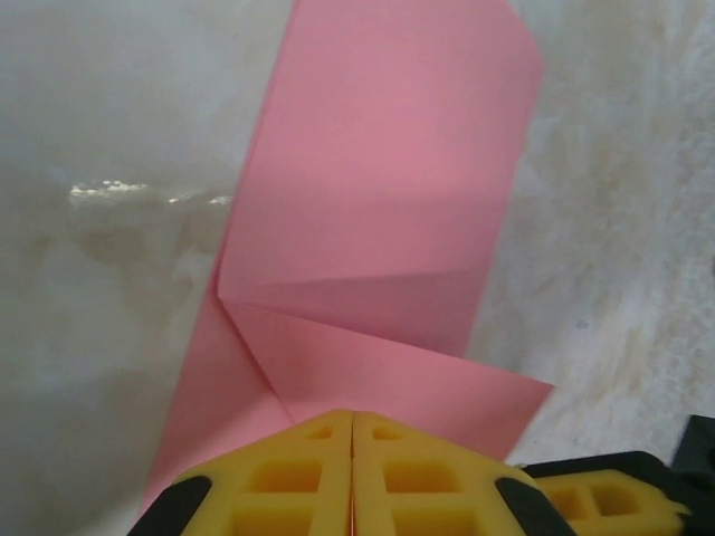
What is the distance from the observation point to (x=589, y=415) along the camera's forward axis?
0.806 ft

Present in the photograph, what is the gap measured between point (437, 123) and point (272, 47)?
0.054 m

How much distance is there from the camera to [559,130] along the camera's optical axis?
0.558ft

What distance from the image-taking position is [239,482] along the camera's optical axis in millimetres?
63

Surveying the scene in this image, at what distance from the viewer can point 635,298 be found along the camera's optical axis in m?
0.262

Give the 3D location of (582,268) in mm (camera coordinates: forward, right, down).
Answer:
(206, 109, -2)

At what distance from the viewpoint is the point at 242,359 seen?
0.098 metres

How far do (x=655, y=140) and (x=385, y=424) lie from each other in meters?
0.247

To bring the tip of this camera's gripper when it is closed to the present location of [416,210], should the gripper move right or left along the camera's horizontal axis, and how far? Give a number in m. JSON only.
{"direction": "right", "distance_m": 0.018}

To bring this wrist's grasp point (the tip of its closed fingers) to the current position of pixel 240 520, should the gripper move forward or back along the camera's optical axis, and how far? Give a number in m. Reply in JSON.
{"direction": "back", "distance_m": 0.035}

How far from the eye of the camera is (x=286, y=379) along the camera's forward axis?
10.6 centimetres

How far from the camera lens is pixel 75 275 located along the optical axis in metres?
0.075

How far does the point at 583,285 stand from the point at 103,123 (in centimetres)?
20.8

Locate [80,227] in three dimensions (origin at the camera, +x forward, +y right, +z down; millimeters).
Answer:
(74, -46, -8)

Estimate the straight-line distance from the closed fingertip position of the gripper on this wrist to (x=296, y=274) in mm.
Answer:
38

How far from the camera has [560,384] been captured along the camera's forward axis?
211 mm

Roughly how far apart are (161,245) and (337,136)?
0.047 meters

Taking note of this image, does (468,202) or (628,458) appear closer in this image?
(628,458)

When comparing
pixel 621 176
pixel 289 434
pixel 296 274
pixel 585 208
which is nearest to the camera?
pixel 289 434

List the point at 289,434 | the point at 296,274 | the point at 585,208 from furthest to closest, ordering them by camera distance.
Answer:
the point at 585,208
the point at 296,274
the point at 289,434

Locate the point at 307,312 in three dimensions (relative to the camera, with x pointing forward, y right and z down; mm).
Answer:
(107, -10, 10)

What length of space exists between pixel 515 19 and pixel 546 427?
0.577 ft

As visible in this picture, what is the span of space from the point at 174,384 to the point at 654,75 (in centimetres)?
26.5

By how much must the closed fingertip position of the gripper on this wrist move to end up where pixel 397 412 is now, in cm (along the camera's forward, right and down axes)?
(2.3, 1.2, 0.3)

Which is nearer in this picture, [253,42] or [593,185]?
[253,42]

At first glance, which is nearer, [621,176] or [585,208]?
[585,208]

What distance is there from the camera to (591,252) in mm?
209
